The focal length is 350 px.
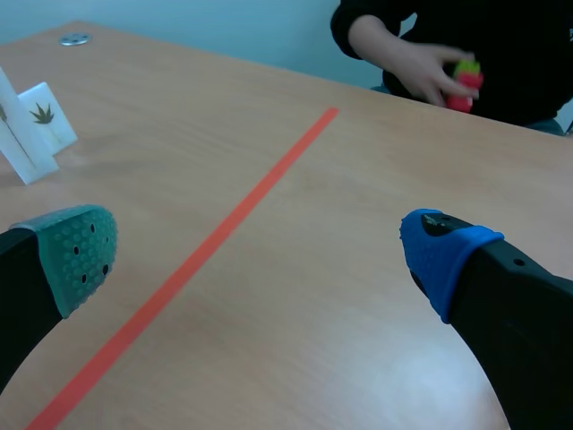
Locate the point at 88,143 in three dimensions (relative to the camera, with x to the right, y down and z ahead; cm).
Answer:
(-31.8, -10.8, 54.1)

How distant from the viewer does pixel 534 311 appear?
0.218 ft

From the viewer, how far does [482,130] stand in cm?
57.1

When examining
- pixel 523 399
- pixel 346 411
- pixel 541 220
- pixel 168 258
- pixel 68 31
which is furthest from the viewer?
pixel 68 31

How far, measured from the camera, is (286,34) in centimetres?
105.0

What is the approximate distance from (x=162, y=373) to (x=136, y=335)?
4.8cm

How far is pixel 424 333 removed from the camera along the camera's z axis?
0.33m

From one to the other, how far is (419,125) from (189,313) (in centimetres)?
46.1

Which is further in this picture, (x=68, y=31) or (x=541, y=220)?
(x=68, y=31)

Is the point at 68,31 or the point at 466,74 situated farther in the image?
the point at 68,31

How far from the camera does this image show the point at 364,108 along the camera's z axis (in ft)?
2.01

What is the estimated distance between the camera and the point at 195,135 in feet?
1.82

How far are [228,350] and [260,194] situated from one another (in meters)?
0.21

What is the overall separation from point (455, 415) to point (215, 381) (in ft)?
0.66

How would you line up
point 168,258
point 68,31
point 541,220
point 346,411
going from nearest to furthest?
1. point 346,411
2. point 168,258
3. point 541,220
4. point 68,31

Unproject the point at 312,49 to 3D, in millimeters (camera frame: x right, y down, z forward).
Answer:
(65, -509, 1085)

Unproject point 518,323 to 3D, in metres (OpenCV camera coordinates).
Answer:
(0.046, 0.022, 0.070)

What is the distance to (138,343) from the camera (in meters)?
0.32

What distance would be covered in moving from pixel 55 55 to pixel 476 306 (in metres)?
0.97

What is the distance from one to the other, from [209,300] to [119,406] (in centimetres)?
11.5

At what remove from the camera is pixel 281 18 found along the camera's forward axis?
1018 mm

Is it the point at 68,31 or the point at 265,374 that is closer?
the point at 265,374

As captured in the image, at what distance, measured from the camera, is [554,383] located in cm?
6.4
